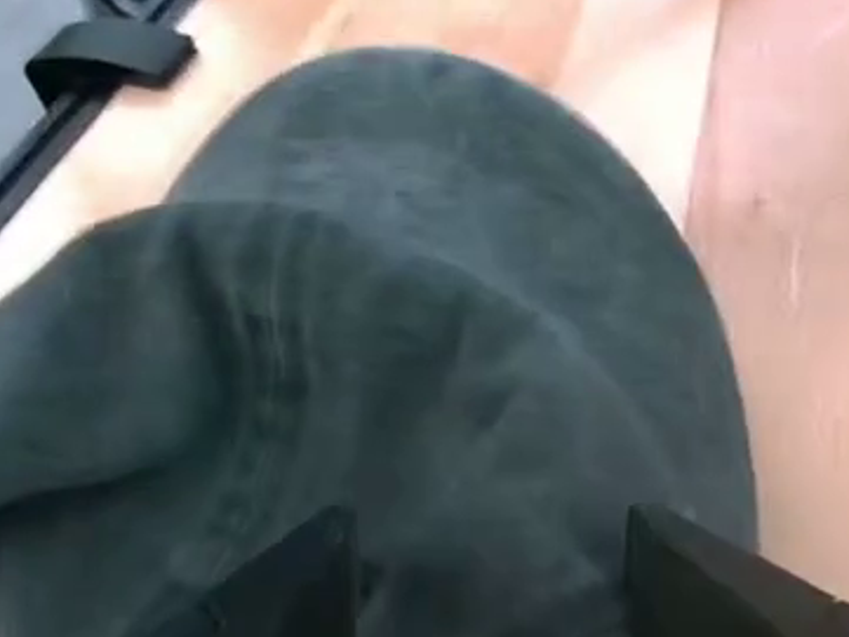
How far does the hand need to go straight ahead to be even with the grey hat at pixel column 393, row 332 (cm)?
1.5 centimetres.

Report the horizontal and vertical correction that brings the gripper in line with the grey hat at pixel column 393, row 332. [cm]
Left 1.6 centimetres and up 2.6 centimetres.

